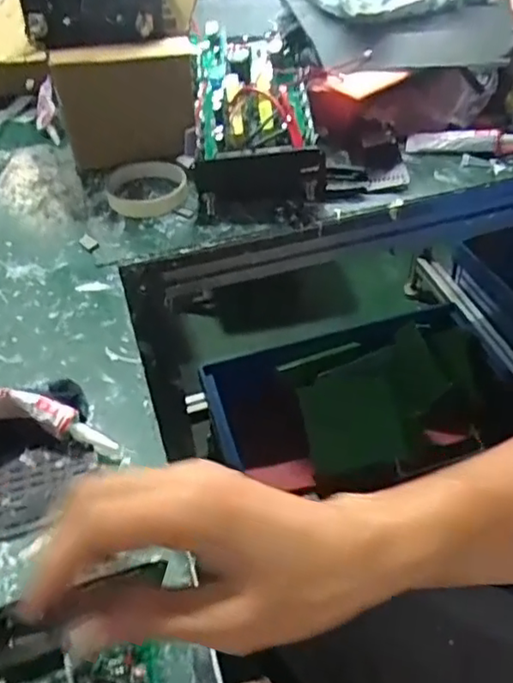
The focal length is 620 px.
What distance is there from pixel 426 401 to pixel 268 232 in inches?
24.79

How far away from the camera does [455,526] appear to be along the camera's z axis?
0.295m

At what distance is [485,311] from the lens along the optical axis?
1.318m

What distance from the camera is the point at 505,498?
0.311 m

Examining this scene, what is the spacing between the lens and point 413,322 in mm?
1154

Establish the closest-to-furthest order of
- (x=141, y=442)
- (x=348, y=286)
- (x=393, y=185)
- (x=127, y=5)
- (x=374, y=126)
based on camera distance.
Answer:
1. (x=141, y=442)
2. (x=127, y=5)
3. (x=393, y=185)
4. (x=374, y=126)
5. (x=348, y=286)

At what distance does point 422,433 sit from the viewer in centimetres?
112.0

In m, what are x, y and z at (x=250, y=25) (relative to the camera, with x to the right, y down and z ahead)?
(-0.008, -0.399, 0.775)

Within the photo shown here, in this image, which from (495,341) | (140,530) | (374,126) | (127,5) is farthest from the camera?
(495,341)

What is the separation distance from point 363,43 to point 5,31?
42.3cm

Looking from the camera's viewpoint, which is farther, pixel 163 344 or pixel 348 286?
pixel 348 286

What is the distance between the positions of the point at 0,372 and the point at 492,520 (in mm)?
376

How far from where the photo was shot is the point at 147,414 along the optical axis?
18.31 inches

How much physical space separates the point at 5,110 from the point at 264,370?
0.589 meters

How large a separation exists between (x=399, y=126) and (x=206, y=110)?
0.848ft

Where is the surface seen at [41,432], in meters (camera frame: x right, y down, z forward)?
(-0.150, 0.063, 0.438)

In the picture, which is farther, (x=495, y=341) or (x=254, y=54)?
(x=495, y=341)

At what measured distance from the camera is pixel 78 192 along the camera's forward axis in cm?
68.1

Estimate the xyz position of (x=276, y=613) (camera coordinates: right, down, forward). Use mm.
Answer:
(8, 103, 238)

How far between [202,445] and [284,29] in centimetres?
83.8

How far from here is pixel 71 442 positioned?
0.437 m

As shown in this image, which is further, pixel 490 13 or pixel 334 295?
pixel 334 295

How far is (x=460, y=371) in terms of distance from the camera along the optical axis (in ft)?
3.744
